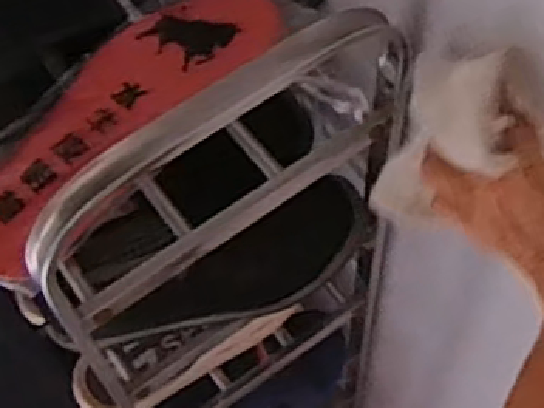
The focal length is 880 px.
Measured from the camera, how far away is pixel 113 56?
23.85 inches

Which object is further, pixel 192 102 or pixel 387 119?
pixel 387 119

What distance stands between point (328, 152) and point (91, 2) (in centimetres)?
25.5

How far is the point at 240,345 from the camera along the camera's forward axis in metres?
0.83

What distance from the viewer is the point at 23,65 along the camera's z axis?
0.68 m

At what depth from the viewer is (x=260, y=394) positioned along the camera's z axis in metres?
0.91

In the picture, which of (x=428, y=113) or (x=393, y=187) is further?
(x=393, y=187)

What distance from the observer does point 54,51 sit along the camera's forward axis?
69.8cm

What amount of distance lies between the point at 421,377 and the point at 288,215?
8.26 inches

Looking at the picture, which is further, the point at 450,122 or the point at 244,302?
the point at 244,302

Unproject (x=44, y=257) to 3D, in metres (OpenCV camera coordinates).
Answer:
(-0.118, 0.028, 0.453)

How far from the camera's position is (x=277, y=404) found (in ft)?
3.11

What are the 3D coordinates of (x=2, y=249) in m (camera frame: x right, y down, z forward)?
(-0.164, 0.028, 0.530)

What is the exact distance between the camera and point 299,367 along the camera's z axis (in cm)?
93.3

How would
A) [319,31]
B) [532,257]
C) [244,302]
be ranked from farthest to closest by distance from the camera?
[244,302], [319,31], [532,257]

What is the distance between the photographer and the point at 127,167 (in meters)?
0.45

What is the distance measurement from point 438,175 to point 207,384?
40.8cm

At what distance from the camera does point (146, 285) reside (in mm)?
544

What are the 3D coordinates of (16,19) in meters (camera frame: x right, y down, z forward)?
(-0.192, -0.139, 0.657)

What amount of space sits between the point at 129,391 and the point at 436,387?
31.3cm

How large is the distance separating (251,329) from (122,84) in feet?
1.04

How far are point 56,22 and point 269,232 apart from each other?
0.33m

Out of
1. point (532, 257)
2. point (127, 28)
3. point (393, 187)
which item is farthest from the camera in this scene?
point (127, 28)
